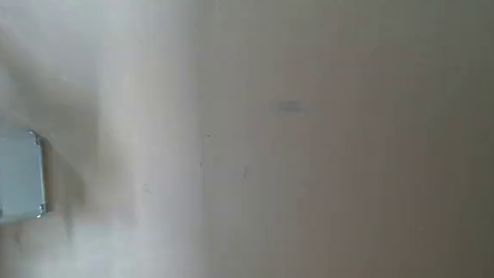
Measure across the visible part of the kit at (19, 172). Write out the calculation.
True size ~ 15.8 cm
Opposite edges: (19, 129), (19, 219)
Apparent size = 219 - 129 = 90 px
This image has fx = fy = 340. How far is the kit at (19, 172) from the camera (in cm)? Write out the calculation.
Depth = focal length * true size / apparent size = 340 * 15.8 / 90 = 59.7 cm
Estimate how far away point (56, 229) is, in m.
0.653
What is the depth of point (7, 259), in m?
0.662
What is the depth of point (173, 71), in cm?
62.2
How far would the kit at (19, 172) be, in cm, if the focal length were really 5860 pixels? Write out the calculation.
Depth = focal length * true size / apparent size = 5860 * 15.8 / 90 = 1028.8 cm
